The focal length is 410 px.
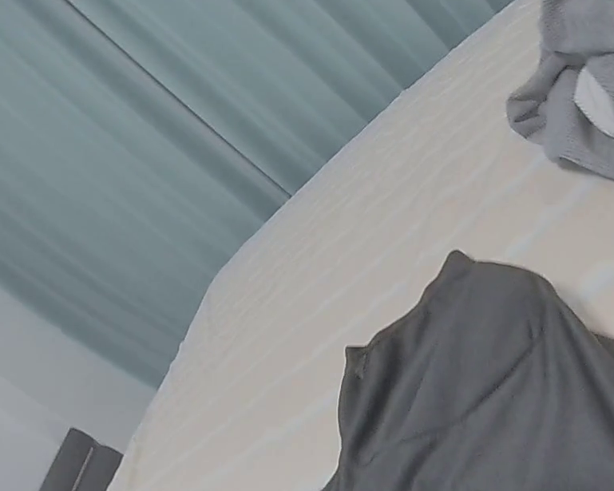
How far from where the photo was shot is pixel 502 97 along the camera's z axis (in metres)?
0.47

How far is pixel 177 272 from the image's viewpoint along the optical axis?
6.459 ft

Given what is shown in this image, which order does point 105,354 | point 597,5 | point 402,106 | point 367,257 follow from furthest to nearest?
point 105,354
point 402,106
point 367,257
point 597,5

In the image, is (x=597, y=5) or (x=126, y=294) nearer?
(x=597, y=5)

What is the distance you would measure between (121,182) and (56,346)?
1.21 meters

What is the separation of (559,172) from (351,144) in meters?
0.90

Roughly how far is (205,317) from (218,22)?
0.97 metres

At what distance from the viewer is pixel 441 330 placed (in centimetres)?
23.2

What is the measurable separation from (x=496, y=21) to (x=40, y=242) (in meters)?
2.18

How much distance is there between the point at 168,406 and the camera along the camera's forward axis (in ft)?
2.84

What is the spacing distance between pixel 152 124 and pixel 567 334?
1.70 m

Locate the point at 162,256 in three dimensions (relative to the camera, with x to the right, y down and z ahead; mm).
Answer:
(-671, 43, 1940)

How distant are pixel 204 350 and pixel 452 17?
3.976 ft

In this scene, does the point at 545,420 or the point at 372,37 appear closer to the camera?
the point at 545,420

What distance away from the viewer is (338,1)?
1263 mm

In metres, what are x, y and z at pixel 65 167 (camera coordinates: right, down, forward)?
(-1.080, -0.356, 1.784)

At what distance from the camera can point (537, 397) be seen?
0.16 metres

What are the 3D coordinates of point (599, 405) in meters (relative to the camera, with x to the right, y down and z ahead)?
(0.115, 0.064, 0.130)

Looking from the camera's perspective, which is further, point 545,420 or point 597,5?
point 597,5

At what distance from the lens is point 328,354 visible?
1.284ft

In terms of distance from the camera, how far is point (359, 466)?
0.755ft

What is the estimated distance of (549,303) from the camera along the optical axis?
0.556 ft

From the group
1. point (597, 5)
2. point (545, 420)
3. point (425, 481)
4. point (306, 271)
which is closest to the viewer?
point (545, 420)
